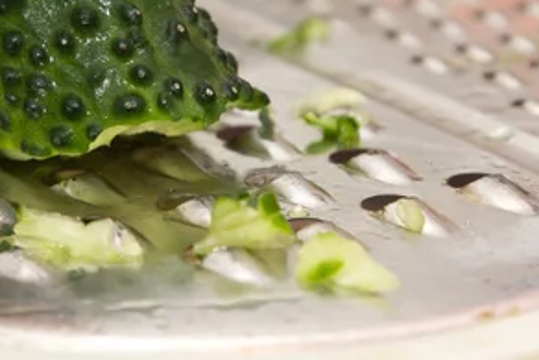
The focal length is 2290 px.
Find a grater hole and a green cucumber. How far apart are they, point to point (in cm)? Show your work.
Grater hole: pixel (375, 165), depth ≈ 26.7 cm
Green cucumber: pixel (11, 4), depth ≈ 25.9 cm
Offset in the image plane ≈ 4.6 cm
Depth offset = 26.7 - 25.9 = 0.8 cm
Straight-line distance = sqrt(offset in the image plane^2 + depth offset^2) = sqrt(4.6^2 + 0.8^2) = 4.7 cm
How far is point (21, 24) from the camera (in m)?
0.259
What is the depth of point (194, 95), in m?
0.256
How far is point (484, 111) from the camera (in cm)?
28.7
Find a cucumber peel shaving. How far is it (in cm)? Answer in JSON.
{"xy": [76, 242], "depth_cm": 24.3}
